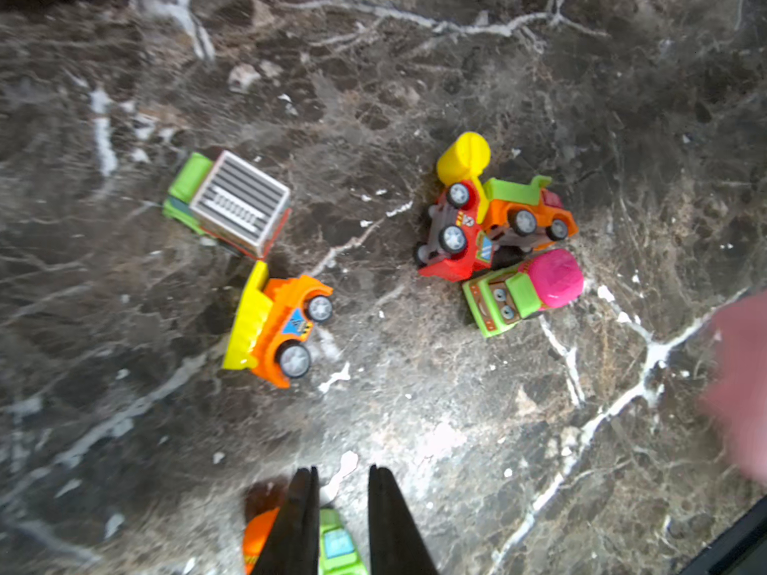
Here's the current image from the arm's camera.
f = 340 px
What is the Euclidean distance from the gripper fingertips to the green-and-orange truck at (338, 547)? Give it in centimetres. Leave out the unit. 6.2
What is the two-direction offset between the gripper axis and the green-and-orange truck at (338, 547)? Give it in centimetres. 0.3 left, 5.9 down
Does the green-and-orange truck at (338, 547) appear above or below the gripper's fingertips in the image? below
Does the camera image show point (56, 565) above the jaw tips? no
